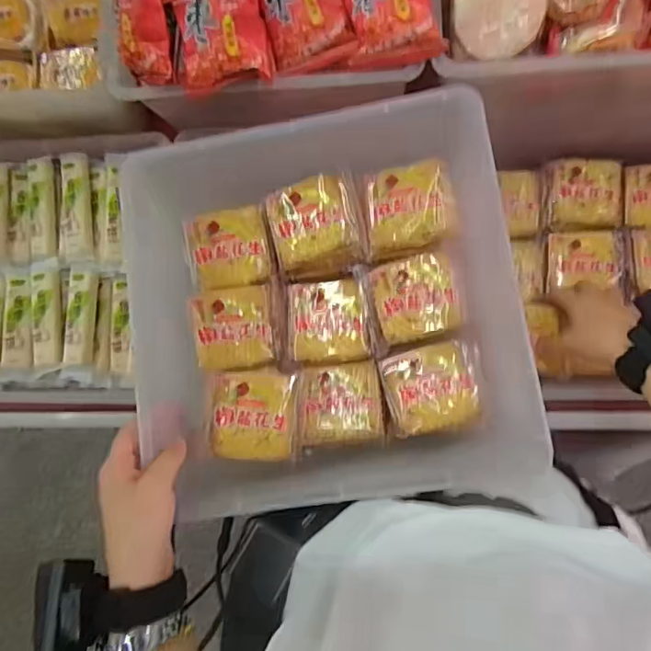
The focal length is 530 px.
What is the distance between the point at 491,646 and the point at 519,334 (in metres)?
0.212

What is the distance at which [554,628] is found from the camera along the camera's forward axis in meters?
0.238

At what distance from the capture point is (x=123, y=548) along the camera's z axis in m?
0.356

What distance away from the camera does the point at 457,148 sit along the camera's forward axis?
42.8 centimetres

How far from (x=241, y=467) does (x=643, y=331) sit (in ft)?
1.162

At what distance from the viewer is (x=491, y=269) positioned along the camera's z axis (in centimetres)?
41.6

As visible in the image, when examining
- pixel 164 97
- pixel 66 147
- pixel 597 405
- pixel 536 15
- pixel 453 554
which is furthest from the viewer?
pixel 597 405

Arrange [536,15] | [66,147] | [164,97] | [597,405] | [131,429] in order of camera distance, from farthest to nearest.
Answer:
[597,405] → [66,147] → [164,97] → [536,15] → [131,429]

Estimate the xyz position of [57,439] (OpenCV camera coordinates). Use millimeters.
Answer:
(-737, 312, 1457)

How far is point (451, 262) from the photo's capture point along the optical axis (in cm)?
45.9

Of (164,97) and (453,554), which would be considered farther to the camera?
(164,97)

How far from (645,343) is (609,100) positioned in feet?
1.061

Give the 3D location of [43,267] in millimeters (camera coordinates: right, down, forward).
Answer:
(-329, -68, 618)

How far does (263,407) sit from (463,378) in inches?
6.77

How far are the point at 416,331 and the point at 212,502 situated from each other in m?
0.233

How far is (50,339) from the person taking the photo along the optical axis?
60.1 centimetres

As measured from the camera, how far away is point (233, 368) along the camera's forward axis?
46.9 centimetres

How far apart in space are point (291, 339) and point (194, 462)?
0.136m

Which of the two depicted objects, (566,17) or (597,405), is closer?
(566,17)

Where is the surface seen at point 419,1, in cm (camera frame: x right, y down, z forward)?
(7.8, -26.9, 44.0)

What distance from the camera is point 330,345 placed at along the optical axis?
0.478 meters

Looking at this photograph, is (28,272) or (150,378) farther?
(28,272)

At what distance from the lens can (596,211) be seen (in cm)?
59.6
